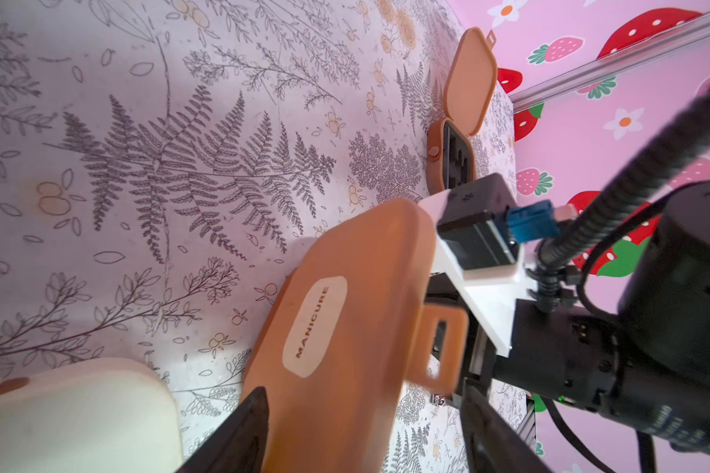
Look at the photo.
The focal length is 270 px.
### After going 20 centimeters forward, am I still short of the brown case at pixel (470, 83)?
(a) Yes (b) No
a

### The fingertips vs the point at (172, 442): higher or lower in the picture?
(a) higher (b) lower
a

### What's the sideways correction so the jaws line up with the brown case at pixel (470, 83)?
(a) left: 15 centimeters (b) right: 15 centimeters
b

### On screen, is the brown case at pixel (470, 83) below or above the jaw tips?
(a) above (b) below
a

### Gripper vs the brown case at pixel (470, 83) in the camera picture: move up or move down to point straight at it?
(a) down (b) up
b

